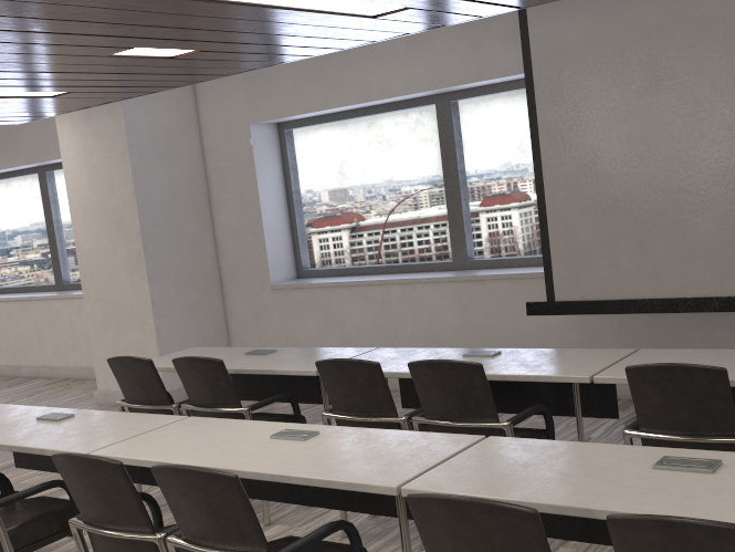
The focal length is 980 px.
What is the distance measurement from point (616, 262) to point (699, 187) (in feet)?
2.25

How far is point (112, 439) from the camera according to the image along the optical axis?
411 cm

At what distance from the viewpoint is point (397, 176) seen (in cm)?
827

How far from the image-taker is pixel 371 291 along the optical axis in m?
8.08

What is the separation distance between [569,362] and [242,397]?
2.45 m

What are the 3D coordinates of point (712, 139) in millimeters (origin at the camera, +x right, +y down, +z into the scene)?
(1984, -781, 5704)

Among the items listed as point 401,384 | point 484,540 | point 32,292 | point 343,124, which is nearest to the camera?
point 484,540

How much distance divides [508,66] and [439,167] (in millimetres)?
1205

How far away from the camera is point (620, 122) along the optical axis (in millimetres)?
6003

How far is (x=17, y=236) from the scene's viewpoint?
11.5 m

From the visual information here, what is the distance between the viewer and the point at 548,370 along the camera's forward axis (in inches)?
175

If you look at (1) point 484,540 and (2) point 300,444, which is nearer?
(1) point 484,540

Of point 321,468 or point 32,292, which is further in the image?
point 32,292

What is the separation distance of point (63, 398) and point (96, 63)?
5376 mm

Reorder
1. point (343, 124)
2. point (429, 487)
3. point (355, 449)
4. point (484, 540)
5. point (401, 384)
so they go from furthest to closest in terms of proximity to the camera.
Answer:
point (343, 124), point (401, 384), point (355, 449), point (429, 487), point (484, 540)

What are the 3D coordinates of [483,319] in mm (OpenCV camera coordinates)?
(885, 330, 7496)

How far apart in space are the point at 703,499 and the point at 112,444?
7.94 feet

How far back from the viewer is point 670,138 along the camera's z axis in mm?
5844

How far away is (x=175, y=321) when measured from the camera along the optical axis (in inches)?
338

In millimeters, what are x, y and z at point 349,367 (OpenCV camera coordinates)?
(-82, 422, 4495)

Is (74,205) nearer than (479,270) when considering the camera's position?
No

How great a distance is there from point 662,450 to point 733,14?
3.36 metres

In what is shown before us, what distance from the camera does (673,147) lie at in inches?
230
